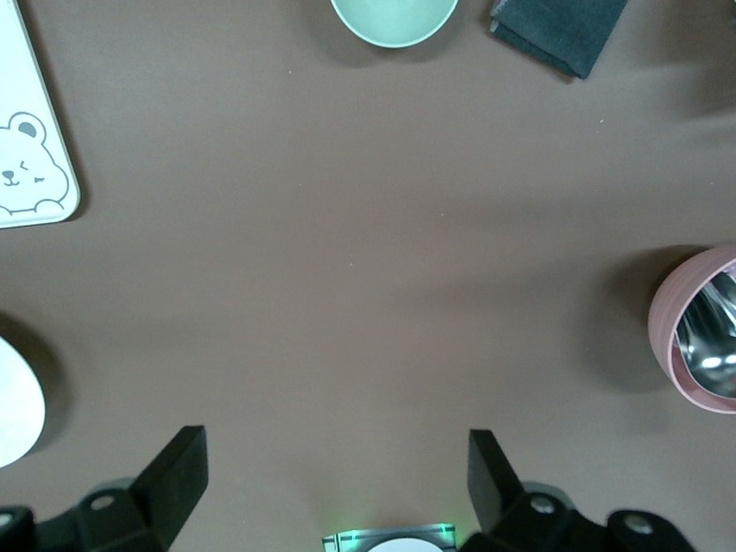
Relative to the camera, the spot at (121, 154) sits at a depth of 46.8 centimeters.
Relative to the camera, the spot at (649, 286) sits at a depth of 54.5 centimeters.
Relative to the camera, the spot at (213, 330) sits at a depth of 53.8 centimeters.
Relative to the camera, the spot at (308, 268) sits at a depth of 51.8 centimeters.
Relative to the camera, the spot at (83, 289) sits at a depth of 51.4 centimeters.
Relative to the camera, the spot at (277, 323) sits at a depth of 53.9 centimeters.
